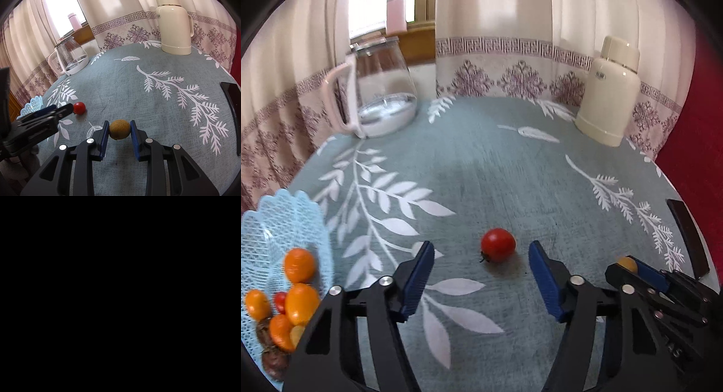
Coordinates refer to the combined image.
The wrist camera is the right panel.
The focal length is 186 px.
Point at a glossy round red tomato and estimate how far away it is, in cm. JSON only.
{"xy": [498, 244], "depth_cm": 14.5}
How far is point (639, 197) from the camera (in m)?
0.22
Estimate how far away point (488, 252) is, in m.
0.14
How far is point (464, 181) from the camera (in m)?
0.22
